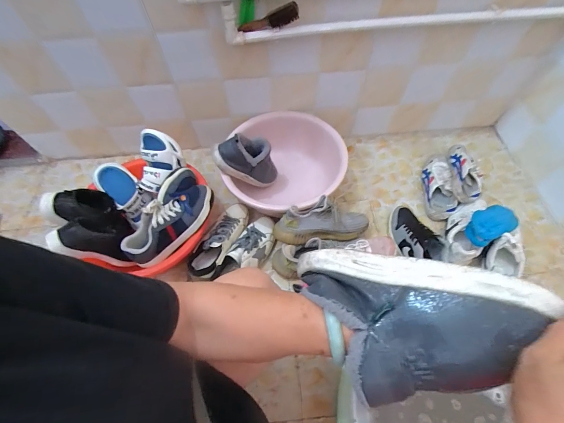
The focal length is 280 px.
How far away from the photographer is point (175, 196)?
0.768 metres

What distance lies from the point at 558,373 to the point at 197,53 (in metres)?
0.862

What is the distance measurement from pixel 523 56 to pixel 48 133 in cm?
145.3

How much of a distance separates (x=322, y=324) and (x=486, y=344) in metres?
0.142

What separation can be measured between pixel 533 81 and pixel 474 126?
0.204 meters

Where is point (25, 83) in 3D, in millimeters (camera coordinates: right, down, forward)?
(-661, -330, 733)

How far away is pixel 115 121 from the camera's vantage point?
870 millimetres

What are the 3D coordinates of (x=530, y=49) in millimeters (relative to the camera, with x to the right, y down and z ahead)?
(725, -473, 829)

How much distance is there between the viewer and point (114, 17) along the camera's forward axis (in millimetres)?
634

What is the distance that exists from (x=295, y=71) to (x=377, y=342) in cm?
77.0

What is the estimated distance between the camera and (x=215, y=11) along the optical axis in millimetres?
601

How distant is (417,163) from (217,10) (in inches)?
31.07

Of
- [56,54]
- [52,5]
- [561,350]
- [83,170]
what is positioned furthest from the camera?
[83,170]

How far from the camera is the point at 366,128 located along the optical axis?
1051 mm

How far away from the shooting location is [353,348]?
27.1 centimetres

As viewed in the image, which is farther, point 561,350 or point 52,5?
point 52,5

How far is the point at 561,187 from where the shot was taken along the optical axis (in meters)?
0.912

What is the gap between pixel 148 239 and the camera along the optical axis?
70.5 centimetres

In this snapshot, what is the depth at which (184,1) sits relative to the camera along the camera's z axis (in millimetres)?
585

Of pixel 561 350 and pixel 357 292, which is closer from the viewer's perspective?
pixel 561 350

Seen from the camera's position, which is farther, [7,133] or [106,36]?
[7,133]

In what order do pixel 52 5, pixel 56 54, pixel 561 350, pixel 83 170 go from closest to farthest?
1. pixel 561 350
2. pixel 52 5
3. pixel 56 54
4. pixel 83 170

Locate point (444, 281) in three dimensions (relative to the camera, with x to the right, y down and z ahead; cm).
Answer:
(15.0, 6.5, 26.4)
